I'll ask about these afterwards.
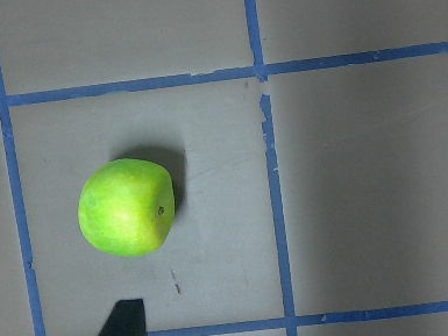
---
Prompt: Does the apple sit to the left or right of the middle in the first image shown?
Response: left

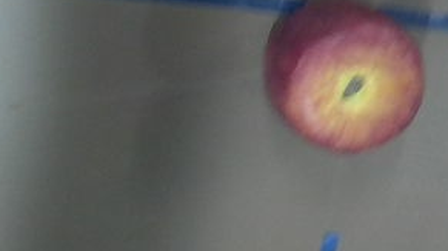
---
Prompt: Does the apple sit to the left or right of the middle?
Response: right

